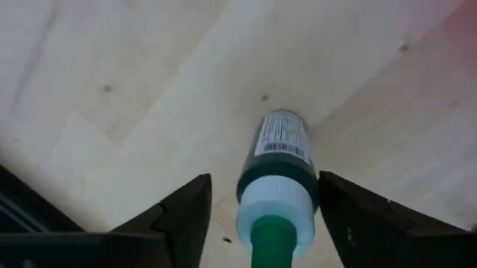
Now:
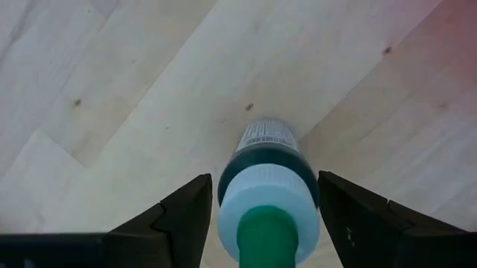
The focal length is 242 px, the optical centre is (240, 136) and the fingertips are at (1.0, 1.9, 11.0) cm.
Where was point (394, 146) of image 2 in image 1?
[400, 140]
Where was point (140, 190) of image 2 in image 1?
[166, 171]
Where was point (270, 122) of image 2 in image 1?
[287, 118]
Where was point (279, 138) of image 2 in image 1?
[292, 146]
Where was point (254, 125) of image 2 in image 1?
[272, 120]
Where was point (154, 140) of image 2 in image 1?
[178, 127]
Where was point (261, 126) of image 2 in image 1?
[278, 124]
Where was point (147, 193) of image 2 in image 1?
[173, 175]
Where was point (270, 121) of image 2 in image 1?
[286, 116]
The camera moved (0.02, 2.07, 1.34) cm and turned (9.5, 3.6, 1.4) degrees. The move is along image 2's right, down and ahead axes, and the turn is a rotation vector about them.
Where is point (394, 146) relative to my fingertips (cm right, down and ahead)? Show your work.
Match in image 1: (400, 140)
Lens distortion: small
Without the rotation = (400, 140) rotated by (-9.5, -3.6, -1.4) degrees = (382, 176)
Parallax in y = 176 - 146 = 30 px
Pixels from centre = 176 - 136 = 40 px
Depth = (focal length * move down - pixels from centre * move ahead) / parallax = (242 * 2.07 - 40 * 1.34) / 30 = (500.94 - 53.6) / 30 = 447.34 / 30 = 14.9 cm
Right of the camera = (x - centre x) * depth / focal length = (394 - 240) * 14.9 / 242 = 9.5 cm
Down from the camera = (y - centre y) * depth / focal length = (146 - 136) * 14.9 / 242 = 0.6 cm
Offset = (right, down, depth) - fingertips = (9.5, 0.6, 14.9) - (1.0, 1.9, 11.0) = (8.5, -1.3, 3.9) cm
Would the fingertips close on that exact spot? no
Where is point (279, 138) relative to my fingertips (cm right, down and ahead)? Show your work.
Match in image 1: (292, 146)
Lens distortion: small
Without the rotation = (292, 146) rotated by (-9.5, -3.6, -1.4) degrees = (278, 185)
Parallax in y = 185 - 138 = 47 px
Pixels from centre = 185 - 136 = 49 px
Depth = (focal length * move down - pixels from centre * move ahead) / parallax = (242 * 2.07 - 49 * 1.34) / 47 = (500.94 - 65.66) / 47 = 435.28 / 47 = 9.3 cm
Right of the camera = (x - centre x) * depth / focal length = (279 - 240) * 9.3 / 242 = 1.5 cm
Down from the camera = (y - centre y) * depth / focal length = (138 - 136) * 9.3 / 242 = 0.1 cm
Offset = (right, down, depth) - fingertips = (1.5, 0.1, 9.3) - (1.0, 1.9, 11.0) = (0.5, -1.8, -1.7) cm
Would the fingertips close on that exact spot? no
